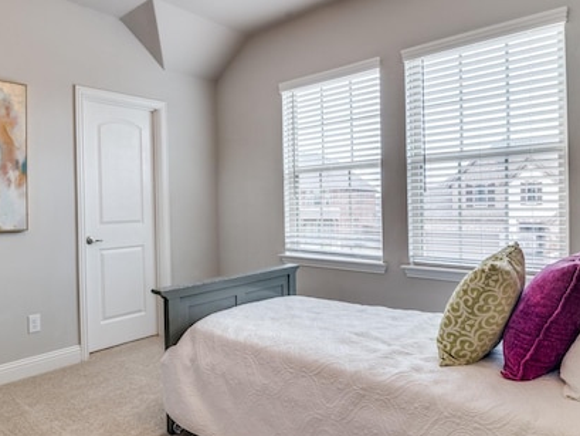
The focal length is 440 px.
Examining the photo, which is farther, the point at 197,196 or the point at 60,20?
the point at 197,196

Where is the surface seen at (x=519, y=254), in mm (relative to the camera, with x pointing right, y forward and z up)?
(860, 1822, -140)

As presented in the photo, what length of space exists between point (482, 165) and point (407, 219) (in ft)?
1.92

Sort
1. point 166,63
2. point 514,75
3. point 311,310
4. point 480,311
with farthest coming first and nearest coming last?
point 166,63 > point 514,75 > point 311,310 > point 480,311

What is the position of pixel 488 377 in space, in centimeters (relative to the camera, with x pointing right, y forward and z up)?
(63, 154, -52)

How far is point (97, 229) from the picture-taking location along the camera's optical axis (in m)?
3.40

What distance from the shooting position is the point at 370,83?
11.1ft

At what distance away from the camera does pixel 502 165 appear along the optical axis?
291 cm

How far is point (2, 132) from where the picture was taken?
8.82ft

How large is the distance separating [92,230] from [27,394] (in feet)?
4.22

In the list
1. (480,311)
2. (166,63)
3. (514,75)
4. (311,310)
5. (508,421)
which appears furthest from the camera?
(166,63)

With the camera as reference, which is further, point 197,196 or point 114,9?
point 197,196

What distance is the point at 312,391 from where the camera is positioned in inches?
65.6

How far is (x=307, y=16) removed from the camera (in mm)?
3652

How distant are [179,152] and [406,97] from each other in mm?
2018

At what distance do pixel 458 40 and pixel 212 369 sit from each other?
2527 mm

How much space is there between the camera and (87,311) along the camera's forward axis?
3.25 metres

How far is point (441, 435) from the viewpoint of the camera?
141cm

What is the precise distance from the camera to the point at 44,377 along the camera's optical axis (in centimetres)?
286

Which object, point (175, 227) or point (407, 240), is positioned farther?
point (175, 227)

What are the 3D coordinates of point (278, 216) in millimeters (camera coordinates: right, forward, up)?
(-120, 3959, 14)

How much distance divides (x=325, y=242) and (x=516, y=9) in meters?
1.99

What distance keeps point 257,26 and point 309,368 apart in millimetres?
3153
